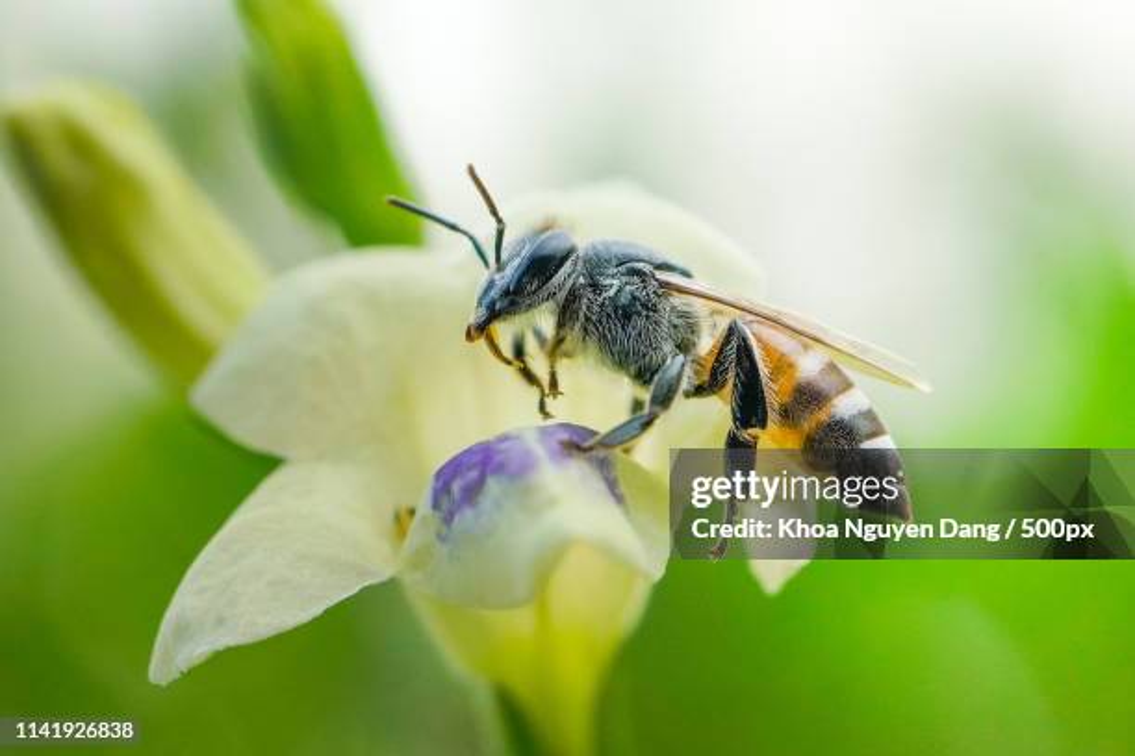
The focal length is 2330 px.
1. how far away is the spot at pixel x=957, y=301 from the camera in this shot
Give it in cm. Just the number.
7.1
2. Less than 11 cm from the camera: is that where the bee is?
yes
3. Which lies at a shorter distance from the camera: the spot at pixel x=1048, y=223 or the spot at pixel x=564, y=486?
spot at pixel x=564, y=486
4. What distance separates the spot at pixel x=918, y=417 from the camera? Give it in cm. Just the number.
6.7
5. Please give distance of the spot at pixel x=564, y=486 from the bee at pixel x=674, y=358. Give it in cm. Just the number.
0.5
